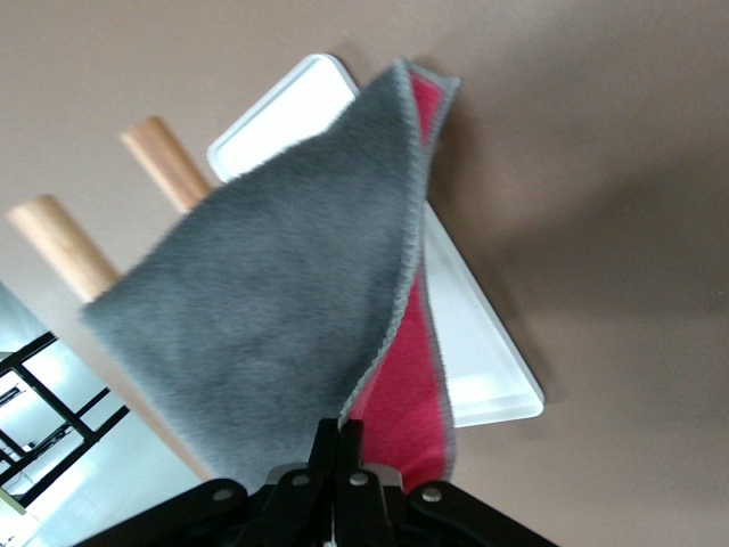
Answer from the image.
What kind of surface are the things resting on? They are on a plain, smooth, brownish-beige surface that looks like a tabletop.
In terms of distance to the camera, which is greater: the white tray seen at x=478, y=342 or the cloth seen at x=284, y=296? the white tray
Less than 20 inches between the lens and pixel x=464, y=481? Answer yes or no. yes
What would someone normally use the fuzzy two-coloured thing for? Wiping and cleaning surfaces
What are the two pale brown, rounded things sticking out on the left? They look like two wooden rods or handles.
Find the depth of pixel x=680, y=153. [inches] roughly 7.0 inches
